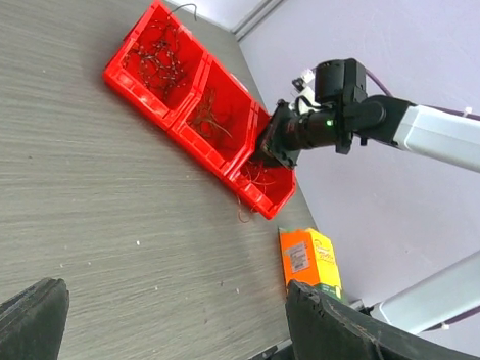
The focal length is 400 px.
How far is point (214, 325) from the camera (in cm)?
54.6
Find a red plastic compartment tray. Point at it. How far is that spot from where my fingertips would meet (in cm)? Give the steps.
Where the fingertips would meet: pixel (175, 288), depth ~ 14.9 cm
Red plastic compartment tray: pixel (159, 63), depth ~ 67.5 cm
Ahead = object depth - fingertip depth = 67.5 - 14.9 = 52.6 cm
Right of the fingertips ~ -3.9 cm
Down from the fingertips ~ -31.4 cm
Total distance = sqrt(ahead**2 + right**2 + down**2) = sqrt(52.6**2 + (-3.9)**2 + (-31.4)**2) = 61.4 cm
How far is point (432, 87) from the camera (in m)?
0.763
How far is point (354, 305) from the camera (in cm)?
86.9
